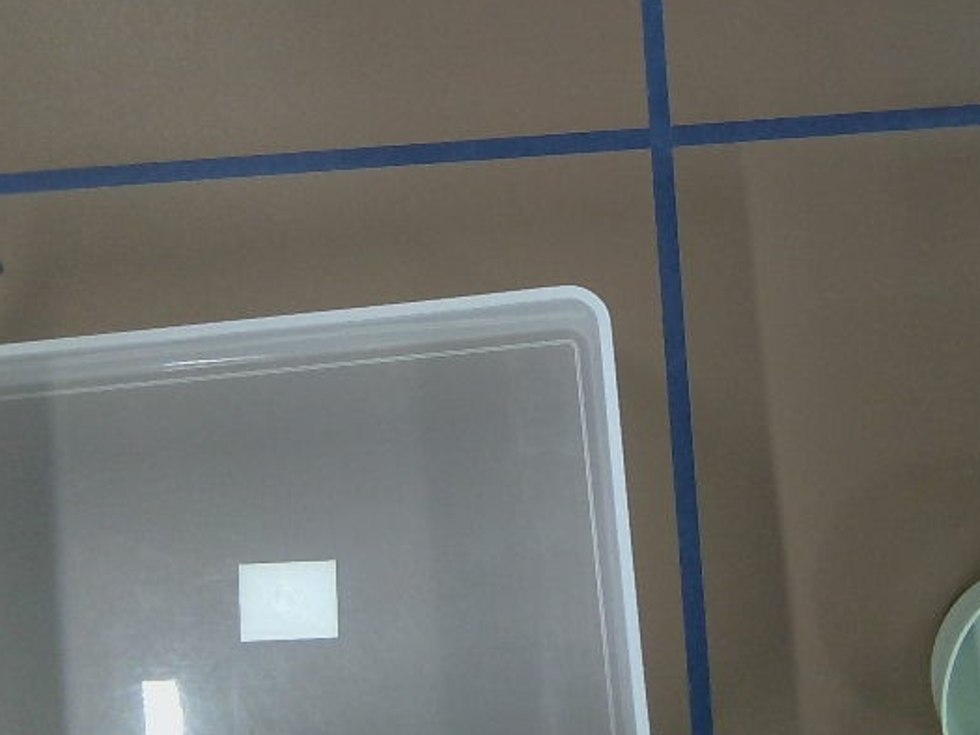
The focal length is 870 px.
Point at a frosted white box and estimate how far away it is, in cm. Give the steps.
Position in the image: (284, 599)
Endpoints: (239, 601), (336, 601)
Size in the image = 336 - 239 = 97 px
Physical size ~ 4.5 cm
Depth = focal length * physical size / size in the image = 870 * 4.5 / 97 = 40.4 cm
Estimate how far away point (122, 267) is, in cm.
41.2
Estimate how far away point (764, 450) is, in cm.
40.2
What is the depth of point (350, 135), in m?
0.414
